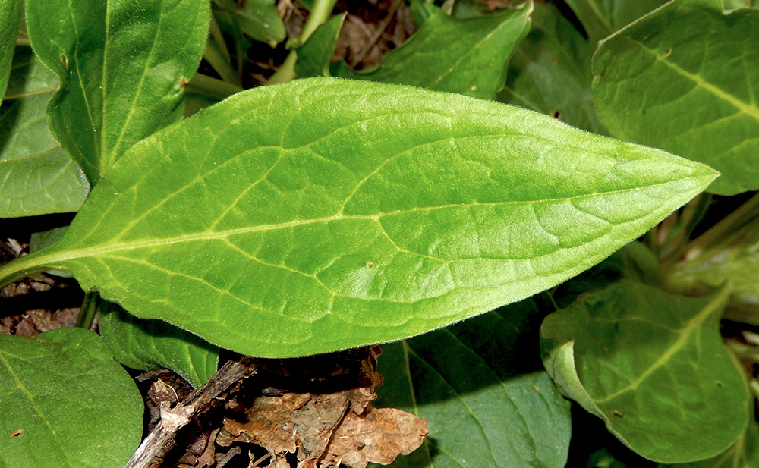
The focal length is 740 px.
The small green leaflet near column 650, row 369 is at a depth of 12.8cm.
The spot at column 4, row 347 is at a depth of 10.0cm.
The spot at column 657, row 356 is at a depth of 13.1cm.
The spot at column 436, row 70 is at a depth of 12.6cm.
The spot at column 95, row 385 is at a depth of 9.8cm.
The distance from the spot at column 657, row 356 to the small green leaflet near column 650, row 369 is 0.4cm.
